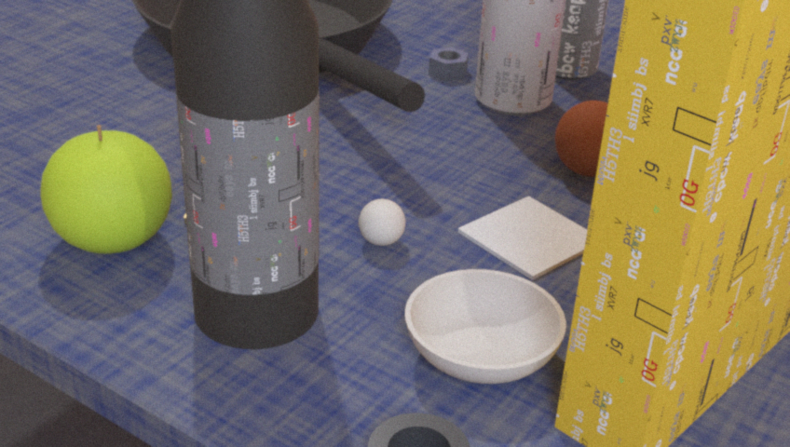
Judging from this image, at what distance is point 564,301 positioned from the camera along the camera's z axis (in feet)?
2.198

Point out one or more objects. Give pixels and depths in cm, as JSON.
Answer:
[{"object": "nut", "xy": [448, 63], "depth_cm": 92.5}, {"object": "bowl", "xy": [484, 325], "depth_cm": 64.0}]

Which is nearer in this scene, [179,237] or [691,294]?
[691,294]

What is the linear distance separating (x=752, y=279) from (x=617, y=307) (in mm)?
93

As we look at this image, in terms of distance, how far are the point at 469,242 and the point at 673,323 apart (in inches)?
9.63

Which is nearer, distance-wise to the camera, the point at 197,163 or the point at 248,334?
the point at 197,163

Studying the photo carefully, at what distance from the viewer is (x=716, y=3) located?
0.413m

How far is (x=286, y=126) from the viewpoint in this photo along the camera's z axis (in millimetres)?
547

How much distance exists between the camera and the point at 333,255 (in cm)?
70.2

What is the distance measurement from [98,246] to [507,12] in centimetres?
36.8

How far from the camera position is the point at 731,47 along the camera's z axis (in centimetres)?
41.5

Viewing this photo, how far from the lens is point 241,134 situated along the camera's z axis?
21.30 inches

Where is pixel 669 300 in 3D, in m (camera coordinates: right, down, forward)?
(0.126, 0.035, 0.485)

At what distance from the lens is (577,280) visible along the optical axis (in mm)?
689

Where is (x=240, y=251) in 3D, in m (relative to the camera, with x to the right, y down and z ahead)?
(-0.085, 0.016, 0.581)

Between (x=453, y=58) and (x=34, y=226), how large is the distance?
0.407m

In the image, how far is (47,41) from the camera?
38.27 inches

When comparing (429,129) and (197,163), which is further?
(429,129)
